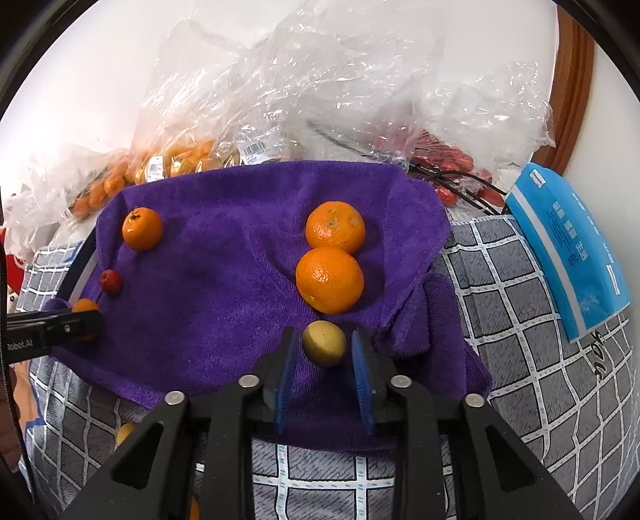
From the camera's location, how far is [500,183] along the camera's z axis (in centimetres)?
24.1

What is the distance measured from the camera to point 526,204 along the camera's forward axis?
0.542ft

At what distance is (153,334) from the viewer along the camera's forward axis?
0.473 feet

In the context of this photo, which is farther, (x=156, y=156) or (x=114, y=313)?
(x=156, y=156)

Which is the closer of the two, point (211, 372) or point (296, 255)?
point (211, 372)

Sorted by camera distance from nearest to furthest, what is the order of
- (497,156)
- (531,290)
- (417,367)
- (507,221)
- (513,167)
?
(417,367), (531,290), (507,221), (497,156), (513,167)

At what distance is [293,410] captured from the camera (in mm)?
116

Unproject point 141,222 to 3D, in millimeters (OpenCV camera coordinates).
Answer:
(-164, -45, 173)

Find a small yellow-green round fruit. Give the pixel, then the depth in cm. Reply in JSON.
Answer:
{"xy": [324, 343], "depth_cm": 11.2}

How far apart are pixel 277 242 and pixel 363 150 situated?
0.131m

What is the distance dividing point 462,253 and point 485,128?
7.69 inches

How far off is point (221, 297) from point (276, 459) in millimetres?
111

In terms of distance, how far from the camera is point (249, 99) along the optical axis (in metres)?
0.216

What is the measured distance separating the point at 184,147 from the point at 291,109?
0.537 feet

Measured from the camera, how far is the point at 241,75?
0.209 metres

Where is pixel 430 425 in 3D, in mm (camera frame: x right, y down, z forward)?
(28, 41, 52)

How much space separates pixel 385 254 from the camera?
0.576ft

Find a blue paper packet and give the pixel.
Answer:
(567, 247)

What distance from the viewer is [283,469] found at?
0.100 metres
